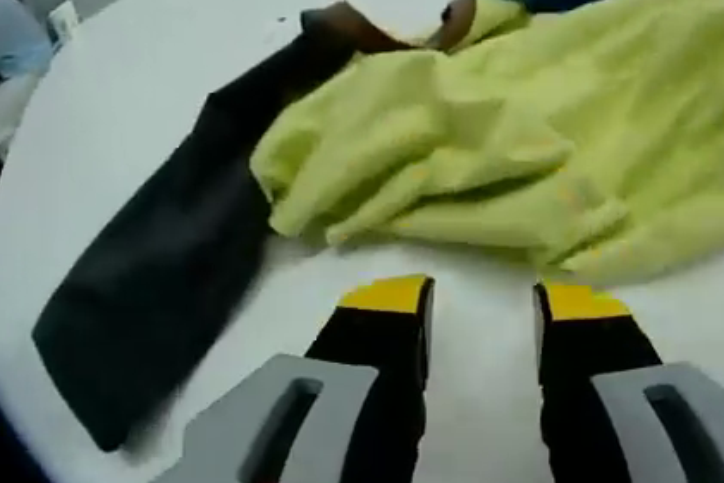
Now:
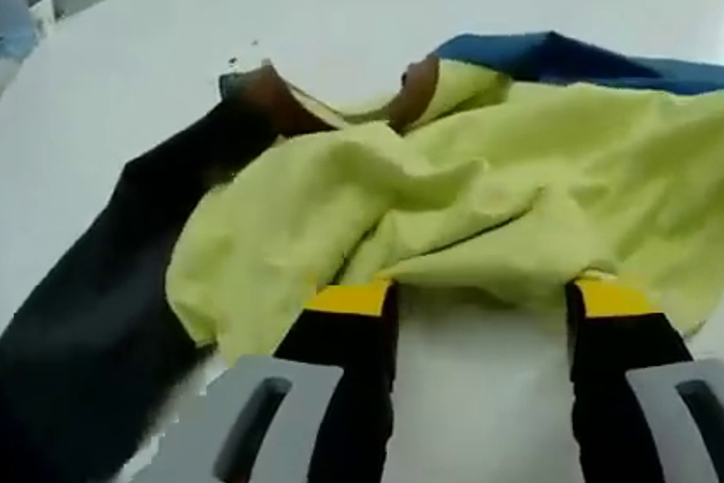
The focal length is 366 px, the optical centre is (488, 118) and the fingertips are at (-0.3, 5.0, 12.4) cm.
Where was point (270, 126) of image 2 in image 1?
[344, 51]
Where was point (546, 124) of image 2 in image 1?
[574, 38]
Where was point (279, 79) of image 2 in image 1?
[354, 11]
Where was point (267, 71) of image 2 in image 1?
[342, 5]
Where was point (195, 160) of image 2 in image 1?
[276, 83]
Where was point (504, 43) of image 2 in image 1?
out of view
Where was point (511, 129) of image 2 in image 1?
[542, 45]
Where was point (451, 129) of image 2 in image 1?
[488, 51]
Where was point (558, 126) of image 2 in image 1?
[585, 38]
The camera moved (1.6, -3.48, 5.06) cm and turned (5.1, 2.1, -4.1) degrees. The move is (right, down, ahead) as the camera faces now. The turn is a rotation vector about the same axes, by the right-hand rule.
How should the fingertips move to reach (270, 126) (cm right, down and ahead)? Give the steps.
Match in image 1: (344, 51)
Lens distortion: too large to triangulate
Estimated depth ≈ 15.0 cm
Right of the camera ≈ -10.3 cm
Down from the camera ≈ 0.4 cm
Offset = (right, down, depth) - fingertips = (-10.3, 0.4, 15.0) - (-0.3, 5.0, 12.4) = (-10.0, -4.6, 2.6) cm
Between the fingers? no
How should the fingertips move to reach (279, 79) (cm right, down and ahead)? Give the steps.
Match in image 1: (354, 11)
Lens distortion: too large to triangulate
Estimated depth ≈ 15.8 cm
Right of the camera ≈ -10.3 cm
Down from the camera ≈ -1.9 cm
Offset = (right, down, depth) - fingertips = (-10.3, -1.9, 15.8) - (-0.3, 5.0, 12.4) = (-10.0, -6.9, 3.4) cm
Between the fingers? no
